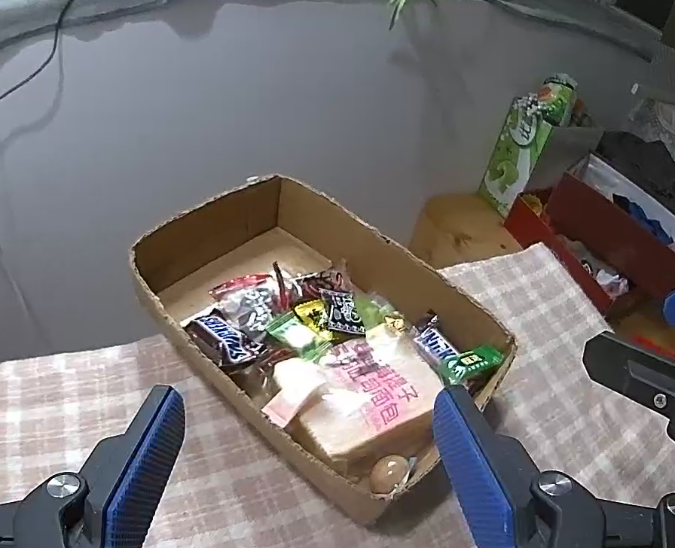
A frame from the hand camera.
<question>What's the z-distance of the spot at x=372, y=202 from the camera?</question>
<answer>897 millimeters</answer>
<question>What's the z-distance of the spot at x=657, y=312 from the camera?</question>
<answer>833 millimeters</answer>
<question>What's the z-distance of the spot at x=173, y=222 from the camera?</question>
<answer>348 millimeters</answer>
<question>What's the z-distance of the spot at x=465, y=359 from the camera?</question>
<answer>324 millimeters</answer>
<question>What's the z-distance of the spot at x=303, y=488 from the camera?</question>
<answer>284 millimeters</answer>
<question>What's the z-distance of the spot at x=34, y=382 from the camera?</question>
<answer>291 millimeters</answer>
